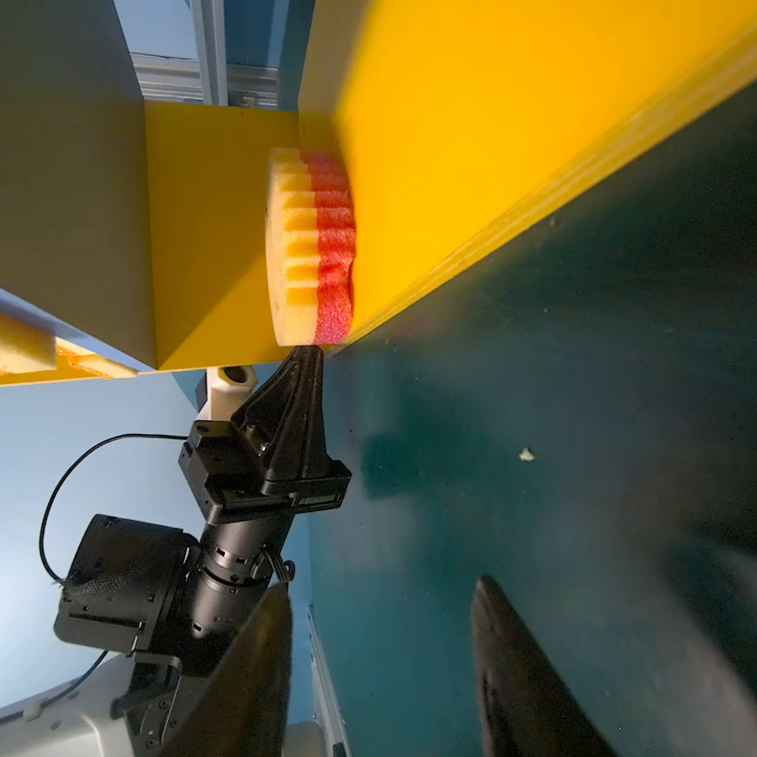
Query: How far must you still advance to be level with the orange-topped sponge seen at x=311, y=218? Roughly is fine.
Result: 162 mm
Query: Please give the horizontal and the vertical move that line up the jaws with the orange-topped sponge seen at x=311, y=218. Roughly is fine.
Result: left 28 mm; up 46 mm
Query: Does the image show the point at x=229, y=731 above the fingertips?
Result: no
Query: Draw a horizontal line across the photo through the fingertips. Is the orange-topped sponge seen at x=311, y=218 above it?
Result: yes
